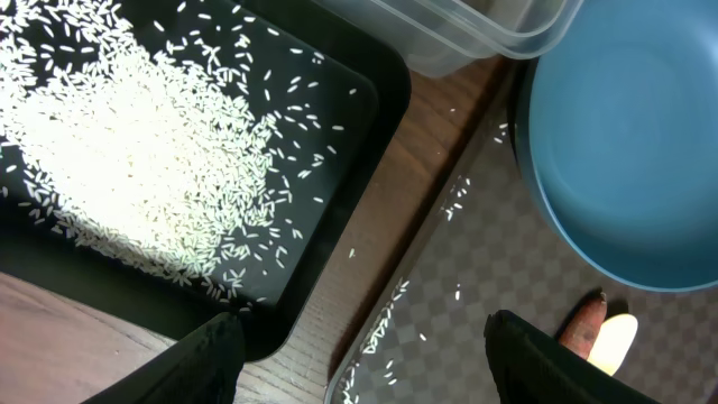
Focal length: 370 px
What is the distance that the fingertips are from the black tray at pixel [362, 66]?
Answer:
16.7 cm
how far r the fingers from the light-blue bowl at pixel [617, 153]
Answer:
25.0 cm
